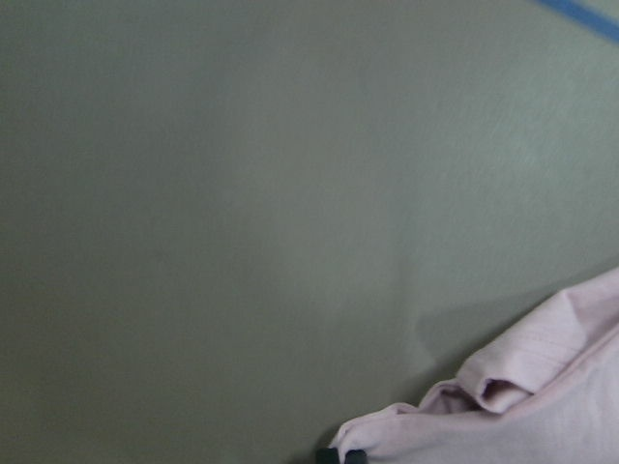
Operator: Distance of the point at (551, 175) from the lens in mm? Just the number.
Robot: 202
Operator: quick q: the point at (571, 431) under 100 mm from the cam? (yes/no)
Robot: No
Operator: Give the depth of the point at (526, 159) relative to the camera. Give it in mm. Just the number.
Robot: 201
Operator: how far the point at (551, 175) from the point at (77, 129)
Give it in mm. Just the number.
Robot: 204
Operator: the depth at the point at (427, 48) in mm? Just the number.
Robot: 202
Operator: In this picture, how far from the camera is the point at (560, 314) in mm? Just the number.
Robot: 190
